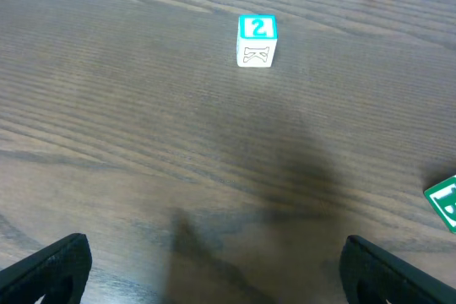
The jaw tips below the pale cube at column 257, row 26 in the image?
Yes.
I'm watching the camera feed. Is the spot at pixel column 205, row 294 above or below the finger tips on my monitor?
In the picture, the spot at pixel column 205, row 294 is below the finger tips.
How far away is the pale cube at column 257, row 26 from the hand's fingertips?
Around 7.3 in to the pale cube at column 257, row 26.
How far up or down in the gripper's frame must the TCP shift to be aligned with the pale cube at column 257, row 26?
It's 2.6 in up in the gripper's frame.
